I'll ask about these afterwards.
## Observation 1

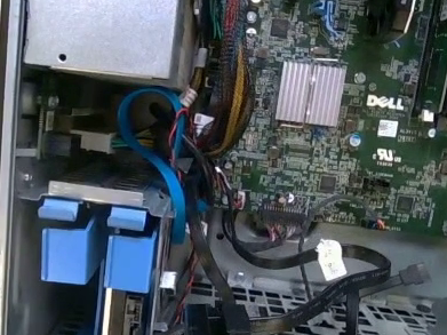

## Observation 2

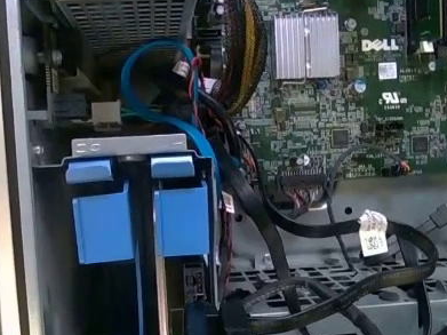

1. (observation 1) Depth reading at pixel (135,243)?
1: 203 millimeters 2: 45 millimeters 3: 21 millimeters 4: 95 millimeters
1
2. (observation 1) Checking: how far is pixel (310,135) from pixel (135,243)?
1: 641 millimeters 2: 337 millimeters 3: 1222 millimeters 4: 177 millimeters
4
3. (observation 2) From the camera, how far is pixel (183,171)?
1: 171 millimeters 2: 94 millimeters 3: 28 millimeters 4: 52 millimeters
1
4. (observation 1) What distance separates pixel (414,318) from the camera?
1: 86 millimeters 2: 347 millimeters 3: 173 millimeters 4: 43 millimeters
2
